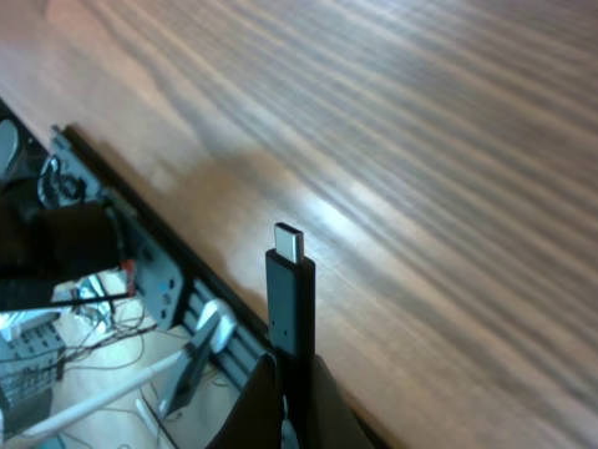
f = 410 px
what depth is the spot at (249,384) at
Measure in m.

Roughly 0.075 m from the viewpoint.

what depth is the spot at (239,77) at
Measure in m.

Roughly 0.259 m from the viewpoint.

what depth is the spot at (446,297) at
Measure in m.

Roughly 0.205 m from the viewpoint.

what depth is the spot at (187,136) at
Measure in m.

Roughly 0.304 m from the viewpoint.

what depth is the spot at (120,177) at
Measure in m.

Roughly 0.378 m from the viewpoint.

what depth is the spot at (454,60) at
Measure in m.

Roughly 0.179 m from the viewpoint.

